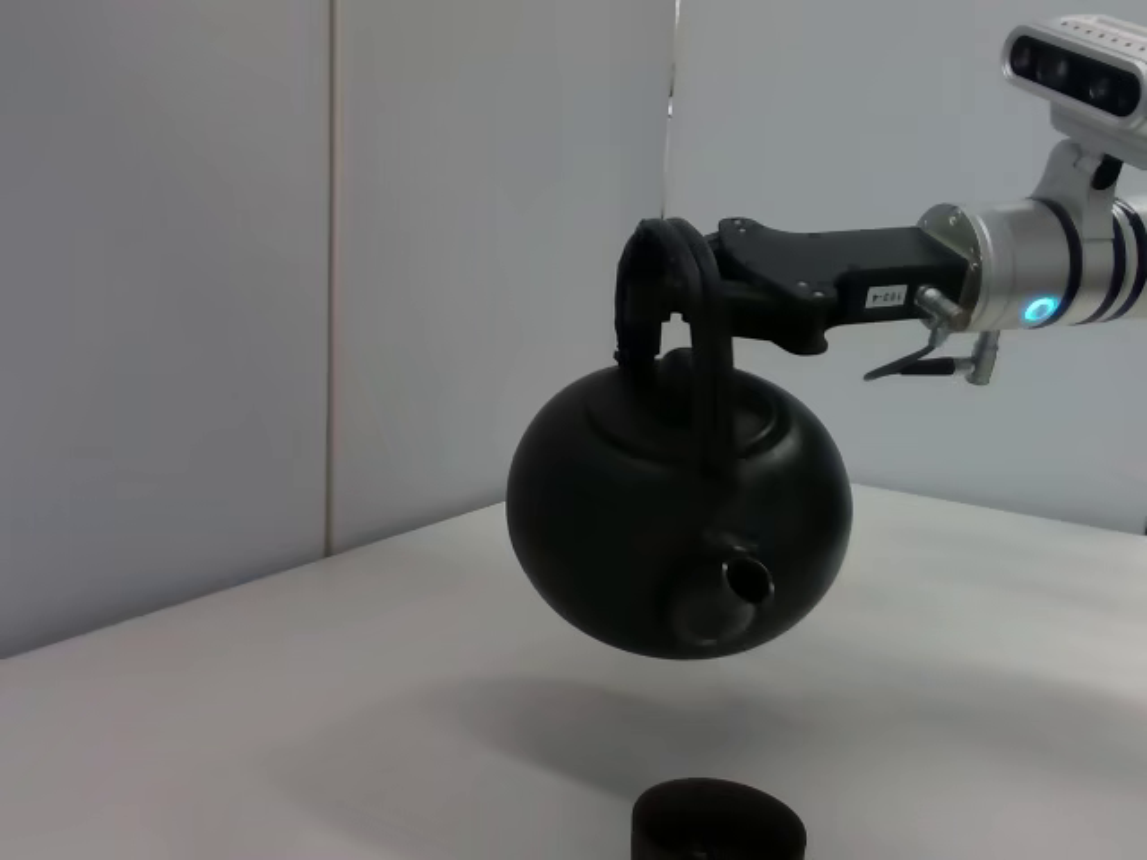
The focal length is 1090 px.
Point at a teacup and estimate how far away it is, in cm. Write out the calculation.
Location: (717, 826)
Opposite edges: (631, 818), (798, 818)
Span in the image = 798 - 631 = 167 px
Actual span ≈ 5.1 cm
Depth = focal length · actual span / span in the image = 1090 · 5.1 / 167 = 33.3 cm
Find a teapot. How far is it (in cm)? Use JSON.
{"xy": [680, 520], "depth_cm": 34.8}
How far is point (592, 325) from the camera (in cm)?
86.7
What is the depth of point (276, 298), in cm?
57.9
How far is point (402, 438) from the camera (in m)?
0.687
